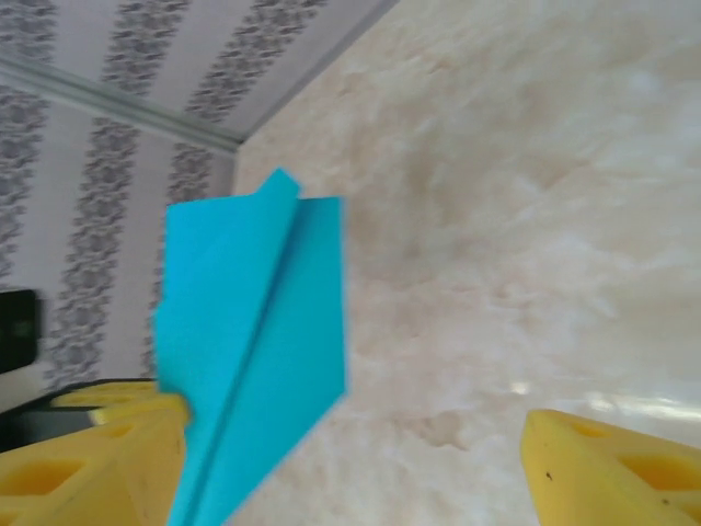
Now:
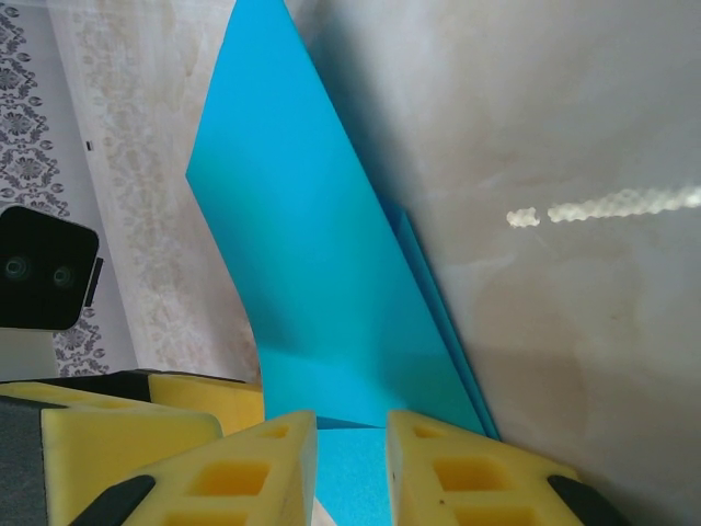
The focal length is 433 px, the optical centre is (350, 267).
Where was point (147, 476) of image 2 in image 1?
on the gripper
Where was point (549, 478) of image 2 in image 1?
on the gripper
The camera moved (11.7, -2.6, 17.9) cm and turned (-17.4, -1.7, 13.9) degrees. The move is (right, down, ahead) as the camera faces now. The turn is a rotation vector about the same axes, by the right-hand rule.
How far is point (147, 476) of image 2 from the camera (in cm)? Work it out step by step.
In image 1: it moves with the camera, so can't triangulate
Depth ≈ 6.5 cm
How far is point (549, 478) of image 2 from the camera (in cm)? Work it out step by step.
In image 1: it moves with the camera, so can't triangulate
Depth ≈ 6.3 cm
